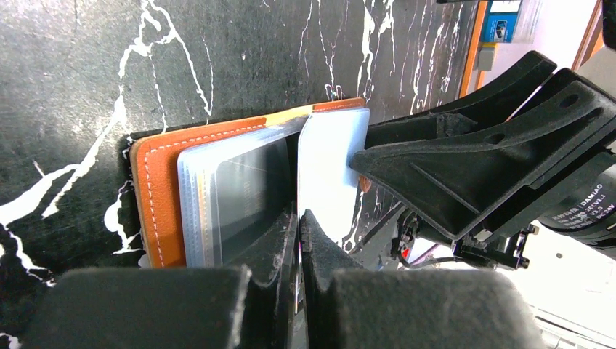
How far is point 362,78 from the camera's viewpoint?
0.215 metres

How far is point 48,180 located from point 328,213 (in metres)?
0.143

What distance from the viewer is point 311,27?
0.501ft

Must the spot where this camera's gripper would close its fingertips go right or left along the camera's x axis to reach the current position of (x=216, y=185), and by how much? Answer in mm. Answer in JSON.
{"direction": "left", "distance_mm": 28}

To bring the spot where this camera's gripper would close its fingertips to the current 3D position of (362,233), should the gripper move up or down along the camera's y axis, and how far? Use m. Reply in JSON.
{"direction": "down", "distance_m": 0.037}

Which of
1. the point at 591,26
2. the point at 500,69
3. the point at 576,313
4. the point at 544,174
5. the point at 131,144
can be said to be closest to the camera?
the point at 131,144

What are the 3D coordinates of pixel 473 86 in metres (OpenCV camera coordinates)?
(0.316, -0.169, 0.576)

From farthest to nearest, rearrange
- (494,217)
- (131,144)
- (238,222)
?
(494,217) > (238,222) > (131,144)

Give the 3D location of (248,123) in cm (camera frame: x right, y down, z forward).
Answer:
(-2.2, -2.2, 13.0)

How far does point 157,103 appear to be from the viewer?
0.098m

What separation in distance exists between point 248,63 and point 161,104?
0.041 meters

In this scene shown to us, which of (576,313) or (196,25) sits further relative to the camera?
(576,313)

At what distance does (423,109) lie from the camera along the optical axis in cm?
37.8

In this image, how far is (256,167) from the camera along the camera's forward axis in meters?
0.132

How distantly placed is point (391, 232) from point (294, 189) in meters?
0.282

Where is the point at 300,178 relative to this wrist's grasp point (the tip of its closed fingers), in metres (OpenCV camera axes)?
(0.001, -0.017, 0.005)

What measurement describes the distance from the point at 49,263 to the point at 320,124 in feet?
0.406

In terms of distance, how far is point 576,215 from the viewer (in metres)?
0.176

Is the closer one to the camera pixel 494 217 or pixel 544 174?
pixel 544 174

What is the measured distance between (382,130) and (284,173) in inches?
3.71

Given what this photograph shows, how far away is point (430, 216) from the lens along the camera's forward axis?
7.62 inches

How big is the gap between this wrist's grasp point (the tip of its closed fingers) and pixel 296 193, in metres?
0.021

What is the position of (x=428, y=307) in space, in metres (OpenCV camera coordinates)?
(0.013, 0.013, 0.031)

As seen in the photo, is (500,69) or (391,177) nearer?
(391,177)

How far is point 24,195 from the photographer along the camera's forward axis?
0.248 feet

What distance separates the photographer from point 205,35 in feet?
0.346

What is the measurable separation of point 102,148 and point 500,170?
184 mm
